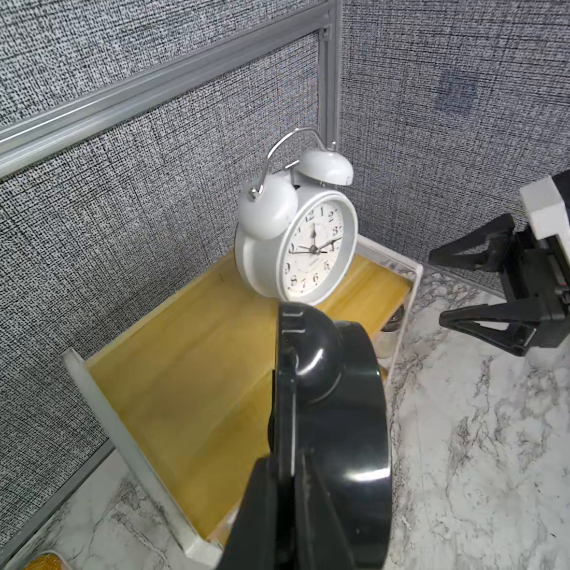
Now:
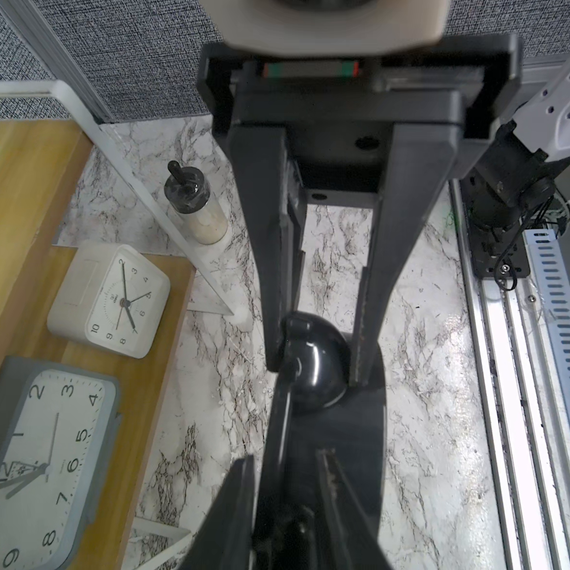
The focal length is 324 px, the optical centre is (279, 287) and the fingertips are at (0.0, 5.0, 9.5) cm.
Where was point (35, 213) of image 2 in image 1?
[378, 317]
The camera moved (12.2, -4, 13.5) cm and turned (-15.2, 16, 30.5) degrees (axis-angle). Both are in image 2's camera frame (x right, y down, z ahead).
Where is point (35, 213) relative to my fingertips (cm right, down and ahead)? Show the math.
Match in image 1: (378, 317)
Lens distortion: small
Corrected for the turn = (378, 317) rotated by (15.2, -16, -30.5) degrees = (269, 204)
Disparity in x = 269 - 35 = 234 px
Pixels from centre = 269 - 279 = -10 px
Depth = (focal length * move right - pixels from centre * move ahead) / disparity = (324 * 12.2 - (-10) * 13.5) / 234 = (3952.8 - (-135)) / 234 = 4087.8 / 234 = 17.5 cm
Right of the camera: about -13.3 cm
Down from the camera: about -3.7 cm
Offset = (right, down, depth) - fingertips = (-13.3, -3.7, 17.5) - (0.0, 5.0, 9.5) = (-13.3, -8.7, 8.0) cm
Between the fingers? no
